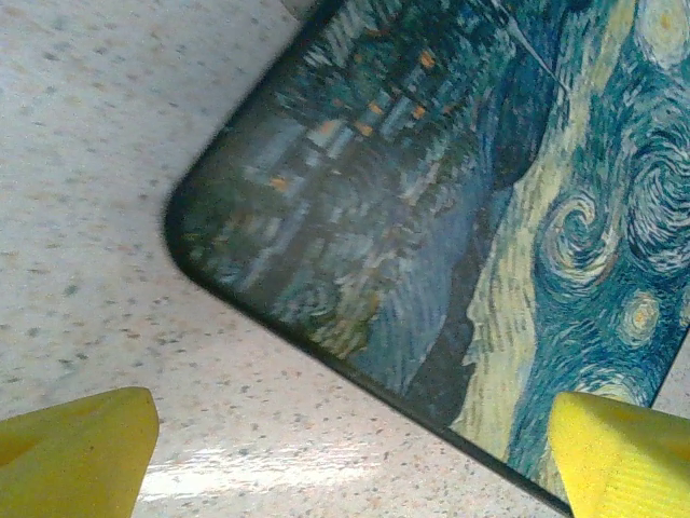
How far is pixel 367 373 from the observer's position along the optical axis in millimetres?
108

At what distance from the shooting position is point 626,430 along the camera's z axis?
0.07 metres

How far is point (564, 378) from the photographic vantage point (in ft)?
0.45

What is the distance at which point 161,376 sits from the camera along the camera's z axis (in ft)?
0.55

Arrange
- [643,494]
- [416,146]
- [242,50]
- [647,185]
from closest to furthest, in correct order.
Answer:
[643,494] < [416,146] < [647,185] < [242,50]

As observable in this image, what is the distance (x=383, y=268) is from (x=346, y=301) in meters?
0.01

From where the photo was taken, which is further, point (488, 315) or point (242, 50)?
point (242, 50)

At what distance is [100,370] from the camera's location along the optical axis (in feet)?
0.52

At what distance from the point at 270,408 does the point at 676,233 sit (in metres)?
0.18

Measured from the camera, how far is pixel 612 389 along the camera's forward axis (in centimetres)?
14.7

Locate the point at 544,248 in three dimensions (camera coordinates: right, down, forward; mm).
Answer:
(61, -3, 128)

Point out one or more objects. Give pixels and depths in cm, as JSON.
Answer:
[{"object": "swirly blue painted lid", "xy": [432, 216], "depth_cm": 11.1}]

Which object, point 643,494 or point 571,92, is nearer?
point 643,494

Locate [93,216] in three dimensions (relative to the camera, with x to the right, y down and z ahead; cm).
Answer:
(-9.2, -1.5, 15.3)

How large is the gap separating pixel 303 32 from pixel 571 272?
10.7 centimetres

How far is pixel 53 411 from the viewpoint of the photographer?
3.05 inches

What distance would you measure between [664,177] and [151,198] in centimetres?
18.9

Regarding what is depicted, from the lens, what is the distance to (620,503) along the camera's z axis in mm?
70
